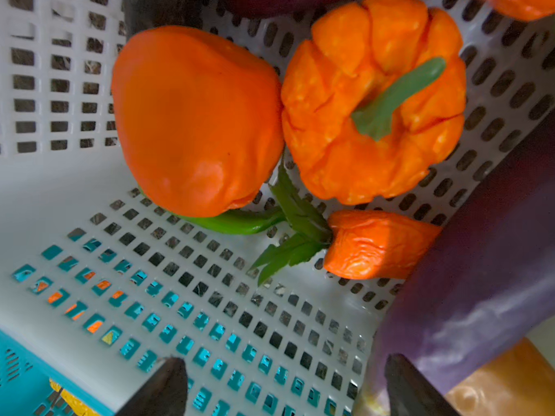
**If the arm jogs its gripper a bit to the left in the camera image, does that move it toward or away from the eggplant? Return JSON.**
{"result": "away from"}

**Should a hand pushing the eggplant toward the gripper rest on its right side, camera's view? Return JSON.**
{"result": "yes"}

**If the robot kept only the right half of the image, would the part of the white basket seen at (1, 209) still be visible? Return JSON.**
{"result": "no"}

